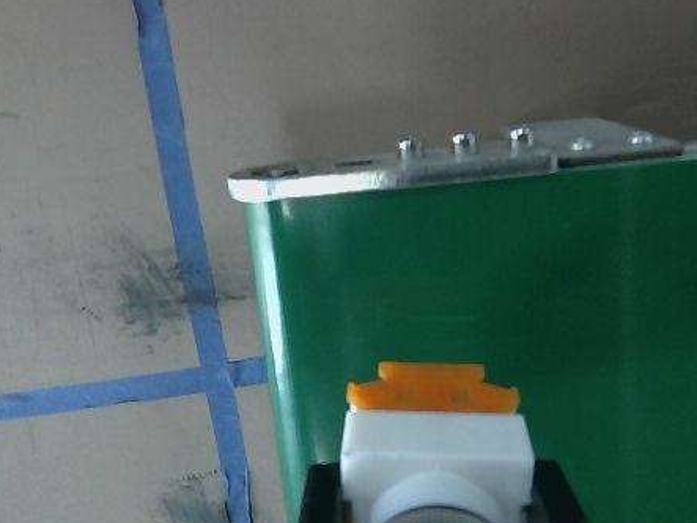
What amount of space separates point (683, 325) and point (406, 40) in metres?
0.123

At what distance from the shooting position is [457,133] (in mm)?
246

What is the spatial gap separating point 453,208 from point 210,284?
11.1 centimetres

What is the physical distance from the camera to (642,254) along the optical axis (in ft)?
0.608

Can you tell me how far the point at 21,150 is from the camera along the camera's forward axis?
247 mm

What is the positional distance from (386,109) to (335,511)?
0.145m

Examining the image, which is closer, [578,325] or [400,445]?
[400,445]

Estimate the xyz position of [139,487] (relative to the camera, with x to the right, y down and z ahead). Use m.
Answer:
(-0.079, 0.085, 0.282)

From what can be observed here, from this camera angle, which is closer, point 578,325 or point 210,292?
point 578,325

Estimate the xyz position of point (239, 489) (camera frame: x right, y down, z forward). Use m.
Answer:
(-0.041, 0.087, 0.282)

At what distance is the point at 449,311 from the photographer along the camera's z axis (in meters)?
0.189

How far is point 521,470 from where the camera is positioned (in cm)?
13.9

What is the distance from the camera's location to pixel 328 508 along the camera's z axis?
13.8 cm

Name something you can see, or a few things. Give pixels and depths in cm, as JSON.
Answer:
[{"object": "button", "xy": [431, 454], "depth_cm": 13.9}]

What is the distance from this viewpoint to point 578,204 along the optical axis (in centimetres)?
18.1

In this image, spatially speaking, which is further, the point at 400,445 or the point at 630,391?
the point at 630,391

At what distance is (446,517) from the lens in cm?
13.0

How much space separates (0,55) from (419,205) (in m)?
0.152
